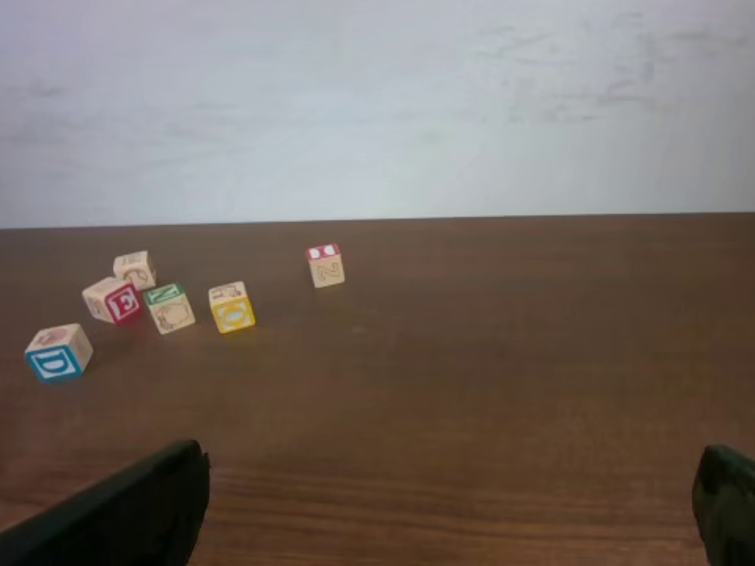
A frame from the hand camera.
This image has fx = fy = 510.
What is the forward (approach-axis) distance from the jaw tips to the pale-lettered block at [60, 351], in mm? Roughly 258 millimeters.
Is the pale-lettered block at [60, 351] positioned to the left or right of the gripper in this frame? Left.
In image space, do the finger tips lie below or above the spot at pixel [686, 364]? In the picture, the finger tips are below the spot at pixel [686, 364].
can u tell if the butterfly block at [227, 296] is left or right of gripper Left.
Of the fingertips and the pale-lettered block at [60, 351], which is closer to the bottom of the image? The fingertips are closer to the bottom edge than the pale-lettered block at [60, 351].
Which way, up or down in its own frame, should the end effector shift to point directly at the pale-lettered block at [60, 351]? The gripper should go down.
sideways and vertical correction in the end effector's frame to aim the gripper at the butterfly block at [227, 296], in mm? Move 191 millimeters left and 121 millimeters down.
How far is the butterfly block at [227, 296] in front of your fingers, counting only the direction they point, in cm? The butterfly block at [227, 296] is 32 centimeters ahead.
